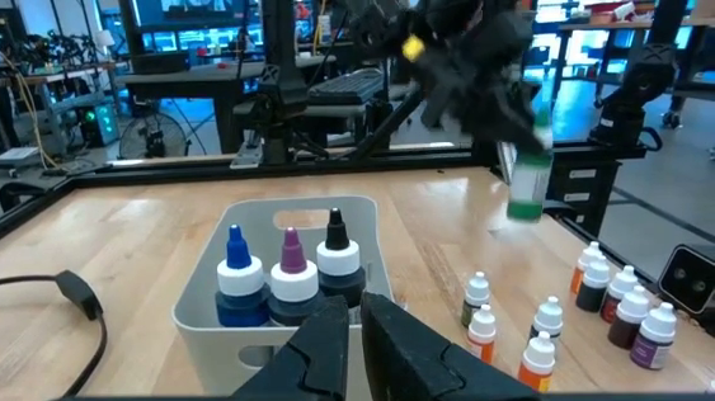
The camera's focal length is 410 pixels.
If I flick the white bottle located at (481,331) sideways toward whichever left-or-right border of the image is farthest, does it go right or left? left
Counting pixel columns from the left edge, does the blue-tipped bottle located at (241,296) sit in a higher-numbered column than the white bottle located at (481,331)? no
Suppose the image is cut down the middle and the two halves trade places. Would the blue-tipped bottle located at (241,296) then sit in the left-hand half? no
